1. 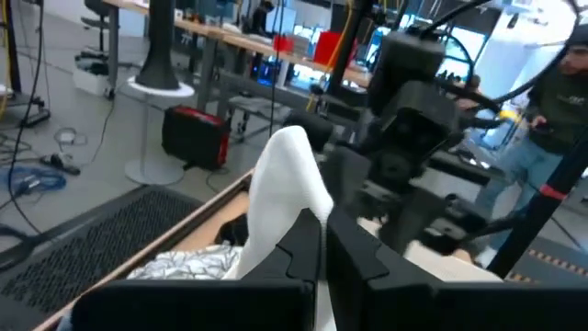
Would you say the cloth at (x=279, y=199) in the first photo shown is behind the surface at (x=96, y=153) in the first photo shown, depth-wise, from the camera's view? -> No
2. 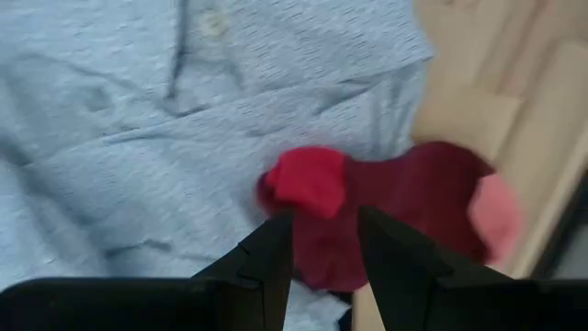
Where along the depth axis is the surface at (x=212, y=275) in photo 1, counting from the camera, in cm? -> 52.2 cm
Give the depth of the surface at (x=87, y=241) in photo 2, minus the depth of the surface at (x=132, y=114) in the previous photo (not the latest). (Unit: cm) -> -287.1 cm
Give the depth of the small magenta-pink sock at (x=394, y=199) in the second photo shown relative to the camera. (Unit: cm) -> 15.4 cm
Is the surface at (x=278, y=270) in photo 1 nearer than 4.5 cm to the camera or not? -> No
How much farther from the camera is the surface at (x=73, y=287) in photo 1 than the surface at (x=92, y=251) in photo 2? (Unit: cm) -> 53.5 cm
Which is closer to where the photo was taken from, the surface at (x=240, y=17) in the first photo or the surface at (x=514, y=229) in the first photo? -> The surface at (x=514, y=229) in the first photo
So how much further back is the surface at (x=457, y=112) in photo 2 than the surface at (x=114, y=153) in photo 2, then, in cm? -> 4.0 cm
